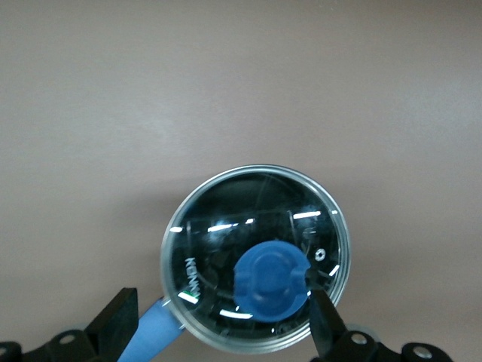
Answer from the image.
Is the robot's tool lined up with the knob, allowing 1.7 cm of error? Nope.
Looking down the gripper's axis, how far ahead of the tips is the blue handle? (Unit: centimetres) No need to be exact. 8 cm.
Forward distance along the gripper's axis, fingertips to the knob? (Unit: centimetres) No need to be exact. 4 cm.
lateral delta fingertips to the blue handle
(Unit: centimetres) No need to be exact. Left 7 cm.
